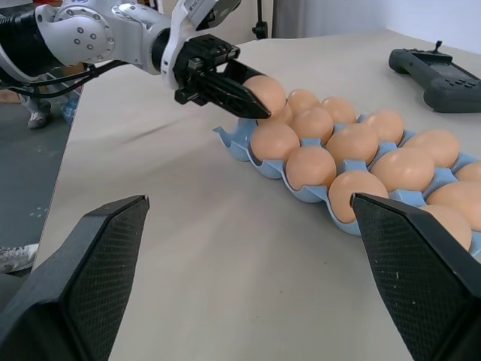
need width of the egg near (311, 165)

40 mm

